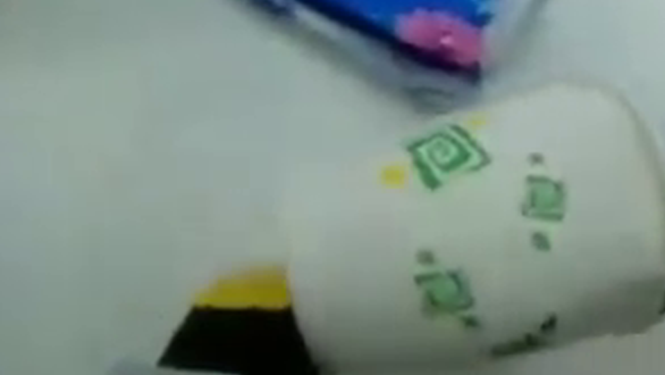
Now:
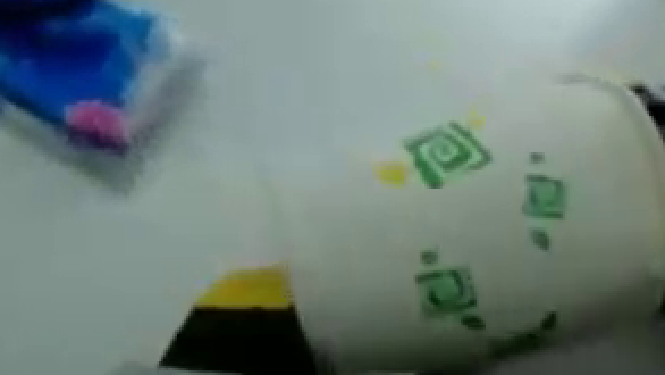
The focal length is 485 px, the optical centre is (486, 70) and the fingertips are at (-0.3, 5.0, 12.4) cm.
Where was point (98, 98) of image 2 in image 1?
[444, 10]
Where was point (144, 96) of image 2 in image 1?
[513, 12]
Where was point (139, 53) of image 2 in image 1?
out of view
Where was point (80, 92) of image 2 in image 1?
[414, 1]
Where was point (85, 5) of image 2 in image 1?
out of view
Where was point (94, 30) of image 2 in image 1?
out of view
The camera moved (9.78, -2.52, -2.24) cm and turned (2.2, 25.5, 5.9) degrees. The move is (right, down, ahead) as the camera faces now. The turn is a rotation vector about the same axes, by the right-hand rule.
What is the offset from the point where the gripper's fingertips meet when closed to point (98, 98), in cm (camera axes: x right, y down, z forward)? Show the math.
Same point in image 1: (444, 10)
Lens distortion: too large to triangulate
Estimated depth ≈ 18.8 cm
Right of the camera ≈ -19.8 cm
Down from the camera ≈ 1.5 cm
From the fingertips = (right, down, depth) - fingertips = (-19.8, 1.5, 18.8) - (-0.3, 5.0, 12.4) = (-19.5, -3.5, 6.4) cm
Is that point where the fingertips would close? no
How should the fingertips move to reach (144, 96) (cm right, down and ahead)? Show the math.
Same point in image 1: (513, 12)
Lens distortion: too large to triangulate
Estimated depth ≈ 21.1 cm
Right of the camera ≈ -18.3 cm
Down from the camera ≈ 1.4 cm
From the fingertips = (right, down, depth) - fingertips = (-18.3, 1.4, 21.1) - (-0.3, 5.0, 12.4) = (-18.0, -3.6, 8.7) cm
Is that point where the fingertips would close? no
